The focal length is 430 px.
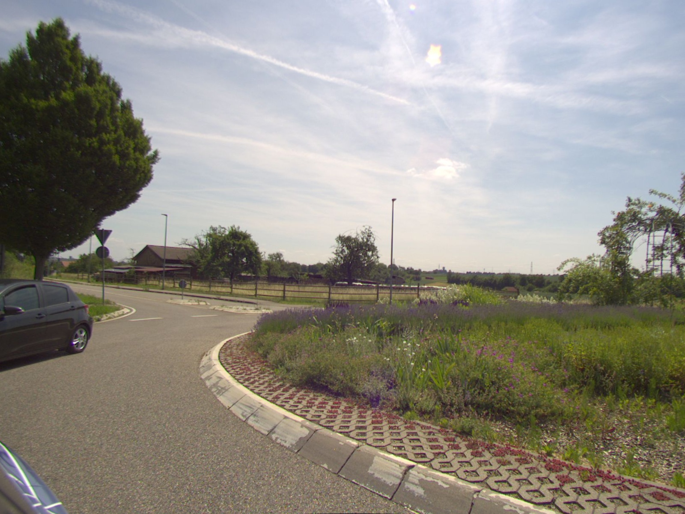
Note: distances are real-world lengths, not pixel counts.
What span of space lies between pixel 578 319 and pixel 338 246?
45.3 m

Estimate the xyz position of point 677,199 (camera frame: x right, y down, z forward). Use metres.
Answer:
(8.89, -1.48, 11.05)

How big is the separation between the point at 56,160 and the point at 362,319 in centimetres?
1390

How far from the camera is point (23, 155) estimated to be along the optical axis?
602 inches

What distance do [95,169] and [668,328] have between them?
17.8 metres

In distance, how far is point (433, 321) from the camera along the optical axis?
6.95 m

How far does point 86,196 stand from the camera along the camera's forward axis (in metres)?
16.7

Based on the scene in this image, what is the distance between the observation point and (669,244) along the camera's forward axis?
11924 millimetres

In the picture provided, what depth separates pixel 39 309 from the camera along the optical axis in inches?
331

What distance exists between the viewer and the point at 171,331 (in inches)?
532

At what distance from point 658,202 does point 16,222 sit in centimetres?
2095

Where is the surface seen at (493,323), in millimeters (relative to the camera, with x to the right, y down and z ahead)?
(2384, 1016, 6674)

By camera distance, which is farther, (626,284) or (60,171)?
(60,171)

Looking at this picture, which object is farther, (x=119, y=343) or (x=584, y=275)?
(x=119, y=343)

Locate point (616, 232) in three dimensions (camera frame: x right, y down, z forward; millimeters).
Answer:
(7256, -620, 11063)

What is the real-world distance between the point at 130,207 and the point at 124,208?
13.4 inches

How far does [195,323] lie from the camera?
16.6 meters

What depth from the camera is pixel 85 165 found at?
1601 cm

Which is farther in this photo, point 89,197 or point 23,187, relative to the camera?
point 89,197

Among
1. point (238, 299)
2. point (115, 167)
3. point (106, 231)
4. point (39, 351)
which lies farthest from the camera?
point (238, 299)

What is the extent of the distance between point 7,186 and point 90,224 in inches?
112

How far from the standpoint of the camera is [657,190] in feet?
37.4

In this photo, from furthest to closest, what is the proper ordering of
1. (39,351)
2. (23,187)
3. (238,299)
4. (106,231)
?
(238,299) → (106,231) → (23,187) → (39,351)
